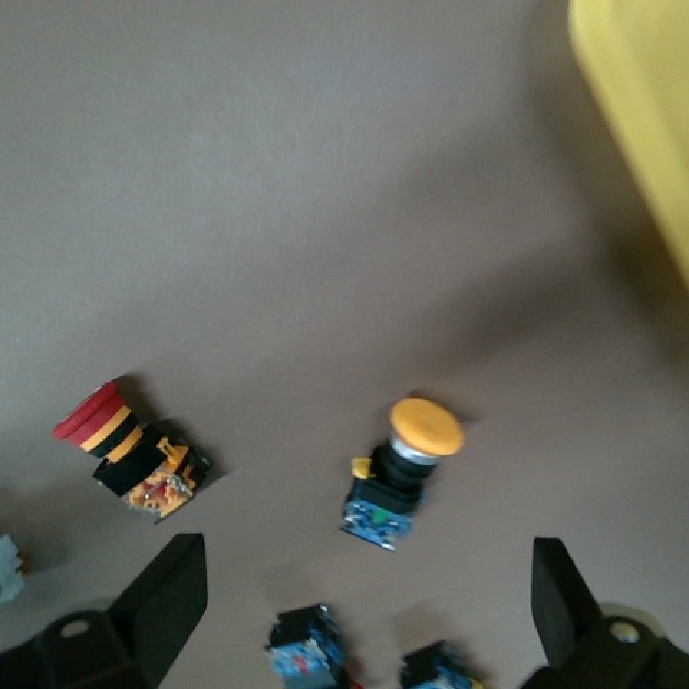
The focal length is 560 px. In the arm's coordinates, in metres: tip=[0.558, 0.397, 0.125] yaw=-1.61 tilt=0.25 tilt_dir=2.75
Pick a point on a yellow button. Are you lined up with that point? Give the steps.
Yellow button: pixel (428, 427)
Where the gripper would land: (409, 372)
Offset right in the picture ≈ 0.011 m
Offset up in the picture ≈ -0.018 m
Picture right, in the arm's axes = (cos(yaw), sin(yaw)) = (cos(-1.61), sin(-1.61)) = (-0.039, -0.999)
Picture up, in the arm's axes = (-sin(yaw), cos(yaw)) = (0.999, -0.039)
Move = offset right × picture right + offset up × picture up = 0.011 × (-0.039, -0.999) + (-0.018) × (0.999, -0.039) = (-0.018, -0.010) m
Target = tip + move = (0.558, 0.397) + (-0.018, -0.010) = (0.540, 0.387) m
Distance to move = √((-0.018)² + (-0.010)²) = 0.021 m
Lined up (within 0.02 m)? 0.021 ≥ 0.02, so no
